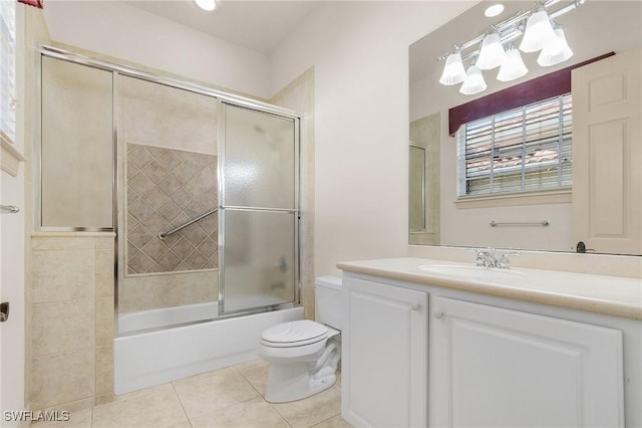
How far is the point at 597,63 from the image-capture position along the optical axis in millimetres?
1109

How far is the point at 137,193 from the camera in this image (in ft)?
8.36

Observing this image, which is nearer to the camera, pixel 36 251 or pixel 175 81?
pixel 36 251

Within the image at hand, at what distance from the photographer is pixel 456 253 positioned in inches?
60.2

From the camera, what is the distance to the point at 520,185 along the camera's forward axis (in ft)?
4.40

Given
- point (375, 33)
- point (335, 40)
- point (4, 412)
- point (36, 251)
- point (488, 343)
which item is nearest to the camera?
point (488, 343)

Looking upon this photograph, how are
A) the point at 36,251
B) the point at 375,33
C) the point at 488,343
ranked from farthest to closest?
1. the point at 375,33
2. the point at 36,251
3. the point at 488,343

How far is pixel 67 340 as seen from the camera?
1633 millimetres

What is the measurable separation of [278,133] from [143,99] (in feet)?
3.86

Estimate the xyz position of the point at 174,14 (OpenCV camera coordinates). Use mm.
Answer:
(-1297, -1758, 2633)

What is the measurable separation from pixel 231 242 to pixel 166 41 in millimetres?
1957

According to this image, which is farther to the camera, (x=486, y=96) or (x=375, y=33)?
(x=375, y=33)

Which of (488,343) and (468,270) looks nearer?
(488,343)

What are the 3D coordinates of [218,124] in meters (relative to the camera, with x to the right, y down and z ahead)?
(-0.78, -0.68, 2.27)

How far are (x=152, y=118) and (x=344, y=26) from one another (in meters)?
1.79

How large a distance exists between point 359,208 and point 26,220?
6.05ft

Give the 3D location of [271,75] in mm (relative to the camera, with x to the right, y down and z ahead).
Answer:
(-548, -1521, 3289)

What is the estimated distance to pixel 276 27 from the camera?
2834 millimetres

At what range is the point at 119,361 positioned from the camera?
1.79 meters

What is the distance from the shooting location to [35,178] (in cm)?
164

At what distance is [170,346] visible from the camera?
196cm

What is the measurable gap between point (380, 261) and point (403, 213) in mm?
407

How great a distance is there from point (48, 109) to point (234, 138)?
1.10m
